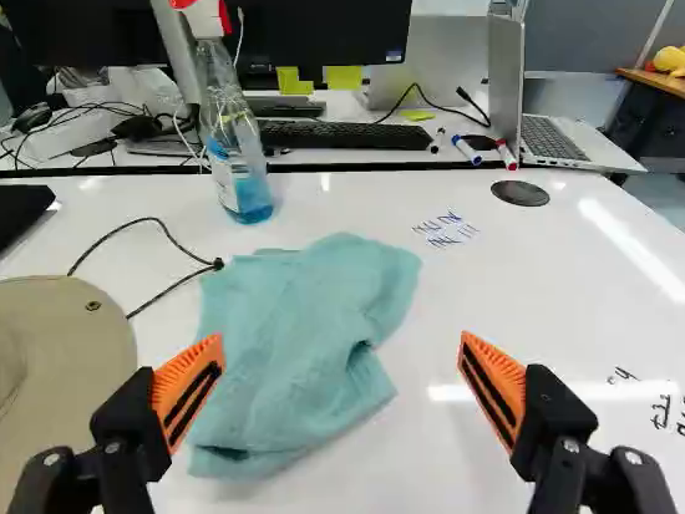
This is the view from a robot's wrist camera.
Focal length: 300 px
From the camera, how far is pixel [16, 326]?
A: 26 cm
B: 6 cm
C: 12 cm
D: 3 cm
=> A
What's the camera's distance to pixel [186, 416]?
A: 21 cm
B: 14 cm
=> B
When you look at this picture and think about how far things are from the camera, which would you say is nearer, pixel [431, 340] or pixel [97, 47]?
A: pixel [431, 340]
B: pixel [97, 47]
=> A
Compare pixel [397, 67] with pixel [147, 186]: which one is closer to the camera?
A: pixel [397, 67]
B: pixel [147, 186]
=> B
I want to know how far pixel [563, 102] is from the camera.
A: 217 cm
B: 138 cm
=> A
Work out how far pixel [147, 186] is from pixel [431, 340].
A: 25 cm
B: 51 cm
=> B
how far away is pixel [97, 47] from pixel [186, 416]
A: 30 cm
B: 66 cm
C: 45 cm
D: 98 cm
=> B
